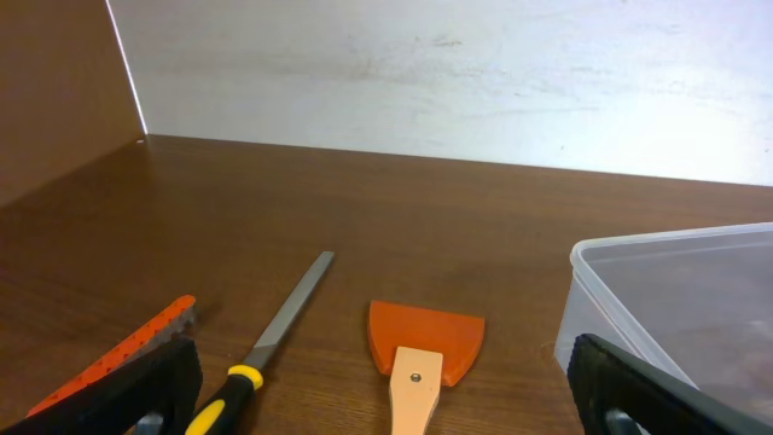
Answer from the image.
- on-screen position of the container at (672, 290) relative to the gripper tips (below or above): above
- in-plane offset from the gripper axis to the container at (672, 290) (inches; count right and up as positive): +8.4, -4.1
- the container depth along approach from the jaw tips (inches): 6.6
